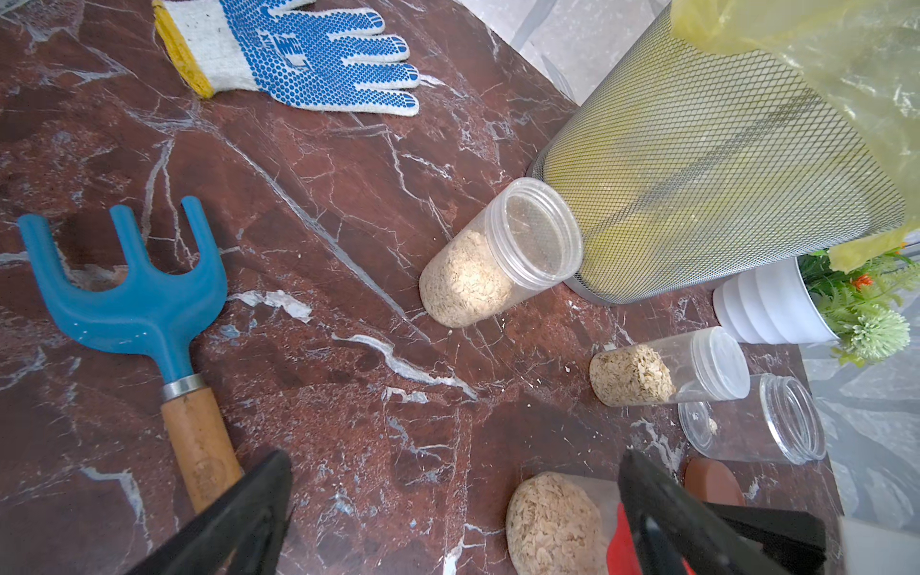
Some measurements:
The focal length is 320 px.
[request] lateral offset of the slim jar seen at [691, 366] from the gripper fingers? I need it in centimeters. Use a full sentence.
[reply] For the fingers to line up with the slim jar seen at [691, 366], the hand should shift 19.0 cm to the right.
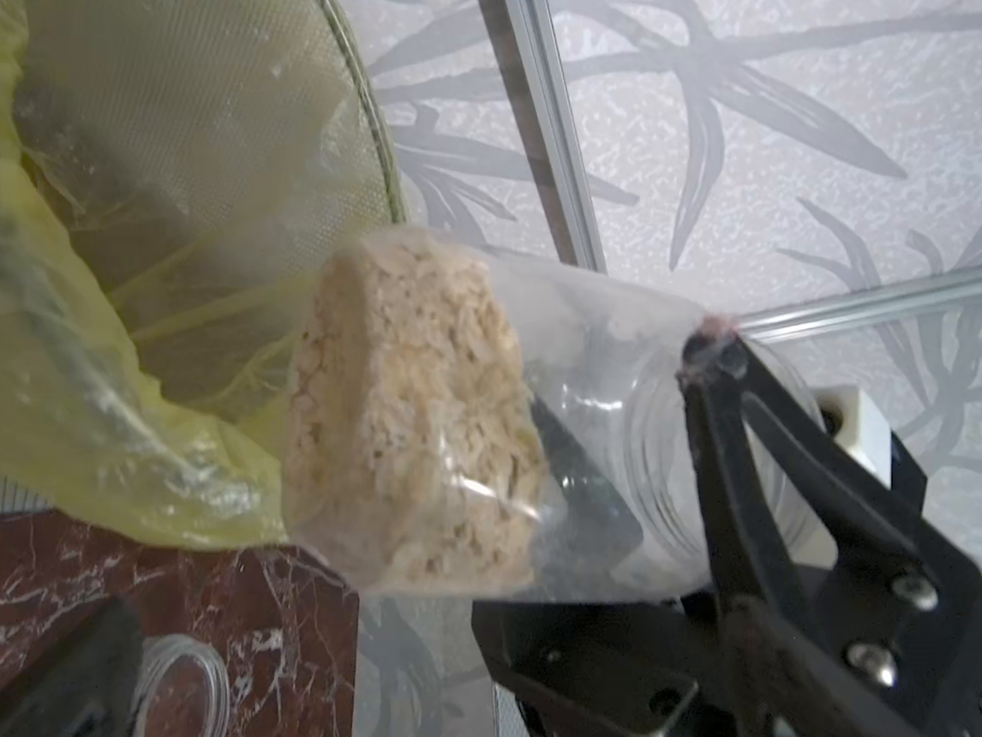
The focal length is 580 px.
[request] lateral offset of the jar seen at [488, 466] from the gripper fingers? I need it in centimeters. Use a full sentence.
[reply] For the fingers to line up with the jar seen at [488, 466], the hand should shift 0.9 cm to the right.
